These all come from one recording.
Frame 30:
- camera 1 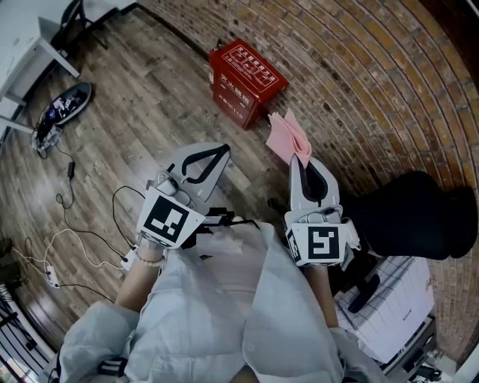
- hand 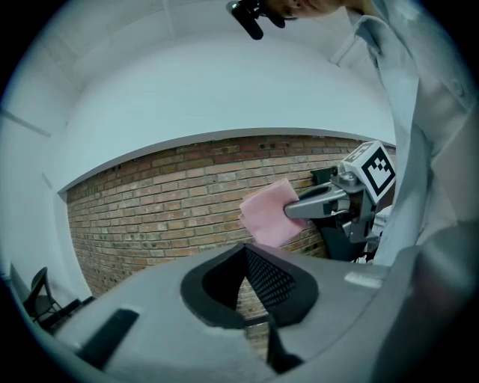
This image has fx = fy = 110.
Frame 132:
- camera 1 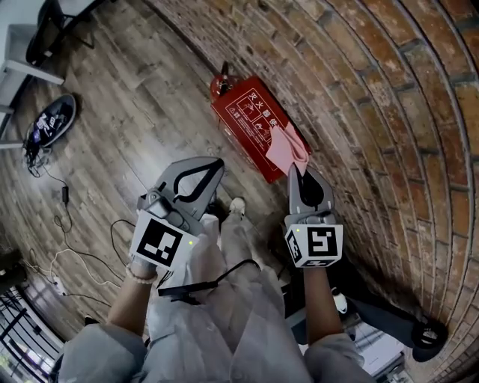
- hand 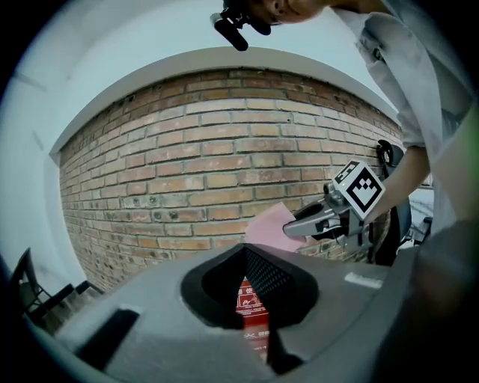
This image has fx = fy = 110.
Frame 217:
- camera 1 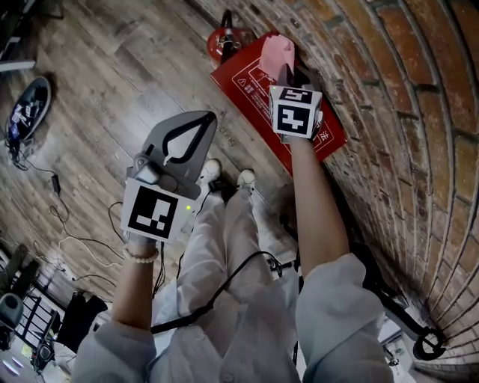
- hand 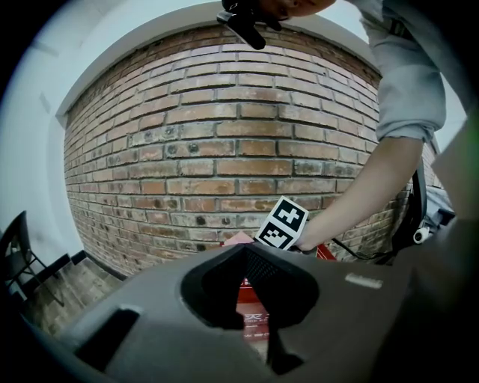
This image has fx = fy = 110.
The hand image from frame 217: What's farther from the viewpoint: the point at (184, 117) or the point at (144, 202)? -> point at (144, 202)
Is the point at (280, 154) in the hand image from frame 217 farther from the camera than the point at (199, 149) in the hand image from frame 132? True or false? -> False.
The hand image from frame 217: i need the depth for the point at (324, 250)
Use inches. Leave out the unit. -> 11.8
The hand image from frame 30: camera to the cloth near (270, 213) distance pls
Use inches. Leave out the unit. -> 7.9
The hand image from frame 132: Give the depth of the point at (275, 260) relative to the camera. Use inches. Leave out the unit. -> 2.8
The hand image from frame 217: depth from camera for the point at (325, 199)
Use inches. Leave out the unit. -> 14.0
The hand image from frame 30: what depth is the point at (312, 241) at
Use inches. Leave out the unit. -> 27.3
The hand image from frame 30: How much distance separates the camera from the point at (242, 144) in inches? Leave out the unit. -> 27.8
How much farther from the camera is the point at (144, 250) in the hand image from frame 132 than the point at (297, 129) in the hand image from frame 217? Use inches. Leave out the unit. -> 3.0
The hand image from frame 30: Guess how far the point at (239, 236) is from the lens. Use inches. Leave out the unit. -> 25.7
